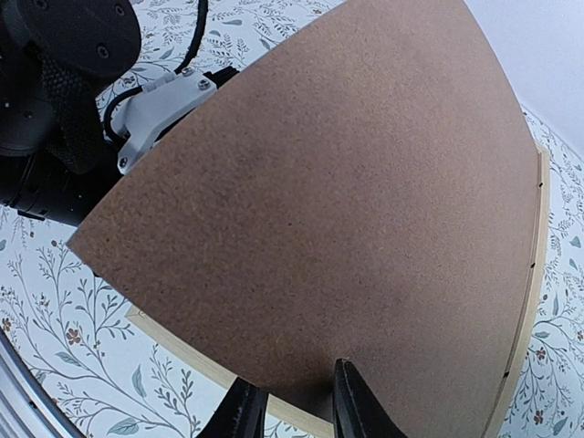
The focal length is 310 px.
which one closer to camera, the surface at (250,348) or the surface at (120,404)?
Answer:
surface at (250,348)
which one closer to camera, the surface at (385,150) or the surface at (557,306)?
Answer:
surface at (385,150)
which one closer to camera, the surface at (432,425) or the surface at (160,304)?
Answer:
surface at (160,304)
Along the viewing direction, how far away is the surface at (343,66)? [cm]
Answer:
11.1
Could you work out the distance between the surface at (343,66) and the surface at (120,404)? [cm]
Answer:
28.8
Give me the direct distance from the surface at (160,304) to the surface at (250,348). [cm]
Answer:
2.7
